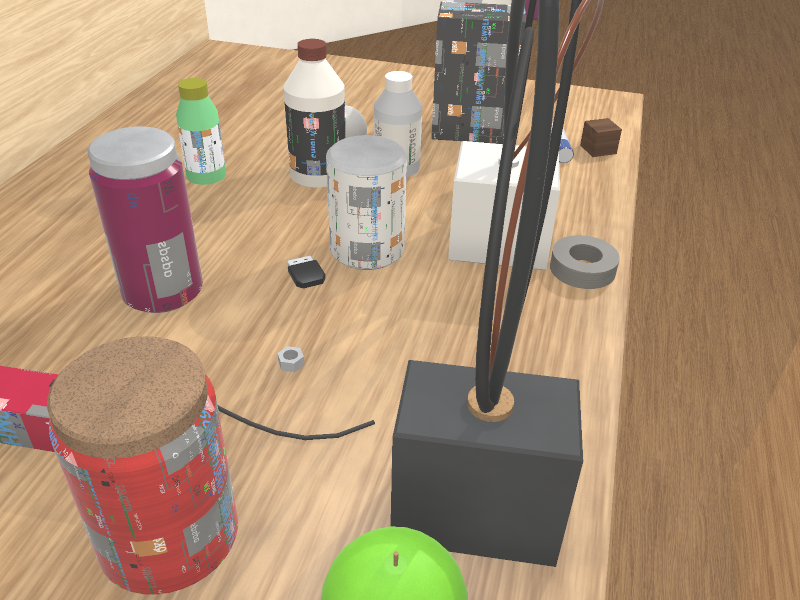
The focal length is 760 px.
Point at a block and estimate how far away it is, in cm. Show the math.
Location: (600, 137)
Endpoints: (597, 156), (604, 118)
Apparent span = sqrt((604 - 597)^2 + (156 - 118)^2) = 39 px
True span ≈ 4.9 cm
Depth = focal length * true span / apparent span = 760 * 4.9 / 39 = 95.5 cm
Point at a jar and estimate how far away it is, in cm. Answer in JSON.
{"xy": [145, 462], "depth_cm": 39.3}
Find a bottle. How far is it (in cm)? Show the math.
Location: (313, 113)
Endpoints: (310, 39), (320, 186)
Apparent span = sqrt((320 - 310)^2 + (186 - 39)^2) = 147 px
True span ≈ 15.8 cm
Depth = focal length * true span / apparent span = 760 * 15.8 / 147 = 81.7 cm
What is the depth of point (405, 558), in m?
0.41
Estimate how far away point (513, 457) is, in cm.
42.8
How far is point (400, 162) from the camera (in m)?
0.68
